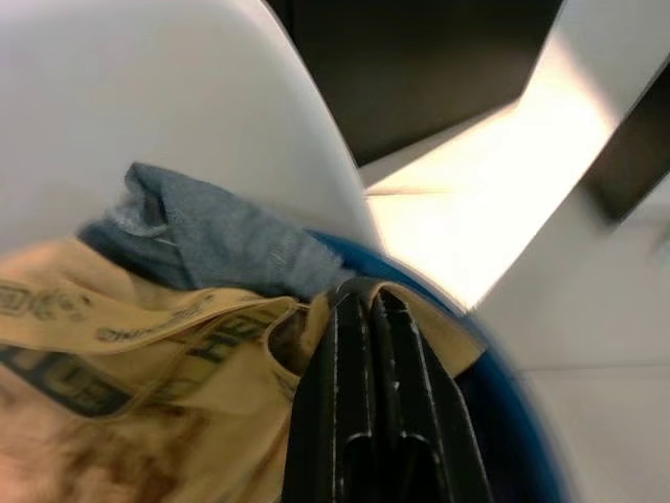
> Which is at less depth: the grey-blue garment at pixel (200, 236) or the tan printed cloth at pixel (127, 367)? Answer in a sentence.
Depth-wise, of the grey-blue garment at pixel (200, 236) and the tan printed cloth at pixel (127, 367), the nearer is the tan printed cloth.
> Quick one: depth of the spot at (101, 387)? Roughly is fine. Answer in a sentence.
The spot at (101, 387) appears at a camera distance of 19 cm.
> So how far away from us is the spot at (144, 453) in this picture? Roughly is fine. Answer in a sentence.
In this image, the depth of the spot at (144, 453) is roughly 19 cm.
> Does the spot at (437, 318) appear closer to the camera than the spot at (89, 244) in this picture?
Yes
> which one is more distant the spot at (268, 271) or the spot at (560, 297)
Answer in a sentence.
Comparing the spot at (268, 271) with the spot at (560, 297), the object at greater depth is the spot at (560, 297).
